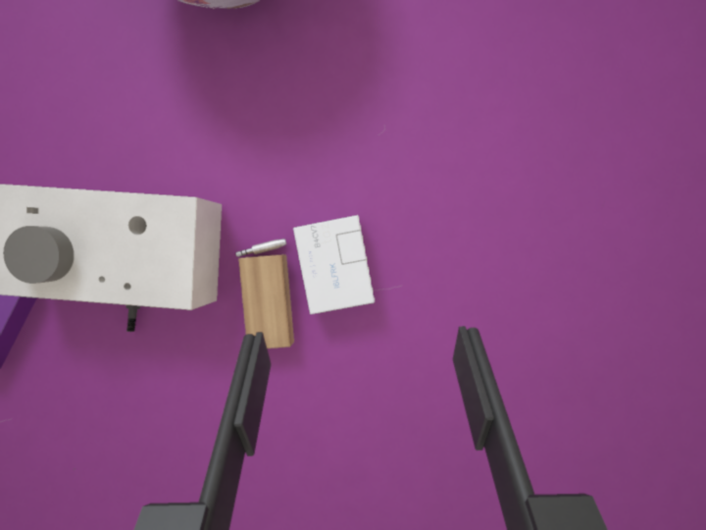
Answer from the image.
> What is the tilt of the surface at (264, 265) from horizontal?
Around 0 deg.
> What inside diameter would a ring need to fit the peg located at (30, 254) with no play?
Around 3.7 centimetres.
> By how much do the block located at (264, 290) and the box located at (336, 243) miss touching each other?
Around 1.3 centimetres.
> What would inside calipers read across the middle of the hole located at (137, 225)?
Around 1.3 centimetres.
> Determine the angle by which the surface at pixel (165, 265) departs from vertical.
Around 90 deg.
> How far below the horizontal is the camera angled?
Around 86 deg.
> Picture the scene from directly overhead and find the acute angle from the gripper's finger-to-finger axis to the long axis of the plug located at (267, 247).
Around 13 deg.
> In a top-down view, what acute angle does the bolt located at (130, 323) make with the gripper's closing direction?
Around 80 deg.
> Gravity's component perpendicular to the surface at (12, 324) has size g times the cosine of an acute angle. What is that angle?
Around 89 deg.
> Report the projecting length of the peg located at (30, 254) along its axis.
Around 1.3 centimetres.
